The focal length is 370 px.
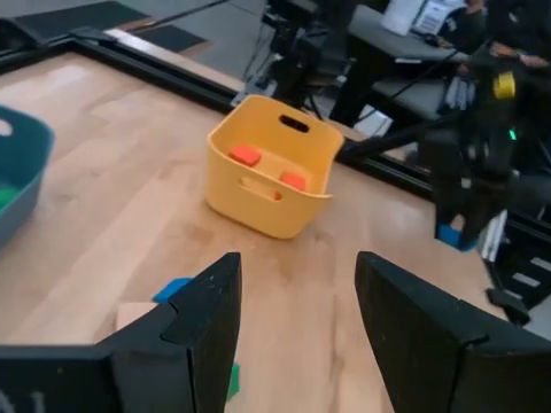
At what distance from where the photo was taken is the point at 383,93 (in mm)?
861

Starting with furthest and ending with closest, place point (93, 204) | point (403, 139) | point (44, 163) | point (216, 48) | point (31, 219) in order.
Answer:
1. point (216, 48)
2. point (403, 139)
3. point (93, 204)
4. point (31, 219)
5. point (44, 163)

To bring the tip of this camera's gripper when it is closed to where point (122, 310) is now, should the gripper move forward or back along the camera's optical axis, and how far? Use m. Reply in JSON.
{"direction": "forward", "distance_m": 0.160}

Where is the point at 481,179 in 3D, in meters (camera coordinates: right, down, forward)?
(0.215, -0.028, 0.394)

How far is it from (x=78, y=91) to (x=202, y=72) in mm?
255

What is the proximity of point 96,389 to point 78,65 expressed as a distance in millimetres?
636

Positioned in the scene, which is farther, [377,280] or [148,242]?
[148,242]

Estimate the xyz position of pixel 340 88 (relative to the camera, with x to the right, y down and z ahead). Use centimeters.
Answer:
(16.0, -29.1, 92.9)

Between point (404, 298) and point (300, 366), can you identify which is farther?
point (300, 366)

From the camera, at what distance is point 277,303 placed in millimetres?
347

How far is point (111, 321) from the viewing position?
10.74 inches

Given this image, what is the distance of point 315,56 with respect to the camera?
1.750ft

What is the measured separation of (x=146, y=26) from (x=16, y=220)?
10.766 feet

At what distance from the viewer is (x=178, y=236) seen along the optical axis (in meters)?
0.364

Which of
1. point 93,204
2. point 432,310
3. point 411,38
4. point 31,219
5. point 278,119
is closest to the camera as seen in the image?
point 432,310

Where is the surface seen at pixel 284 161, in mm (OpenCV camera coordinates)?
(12, -67, 551)

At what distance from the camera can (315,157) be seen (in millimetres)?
539

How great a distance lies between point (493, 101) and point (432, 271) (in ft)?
0.699

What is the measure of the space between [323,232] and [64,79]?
1.365 feet

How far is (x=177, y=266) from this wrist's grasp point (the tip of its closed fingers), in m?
0.249

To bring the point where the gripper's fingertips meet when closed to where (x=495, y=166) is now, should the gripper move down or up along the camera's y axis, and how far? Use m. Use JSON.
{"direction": "up", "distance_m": 0.060}

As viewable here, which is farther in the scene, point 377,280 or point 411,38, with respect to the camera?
point 411,38

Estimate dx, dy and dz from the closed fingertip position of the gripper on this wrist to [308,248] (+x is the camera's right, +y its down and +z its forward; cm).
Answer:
(3.1, 2.8, 31.7)

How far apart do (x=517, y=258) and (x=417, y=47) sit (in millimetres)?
604

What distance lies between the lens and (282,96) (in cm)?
58.9

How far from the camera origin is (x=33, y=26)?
238.1 centimetres

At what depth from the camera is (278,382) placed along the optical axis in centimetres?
28.6
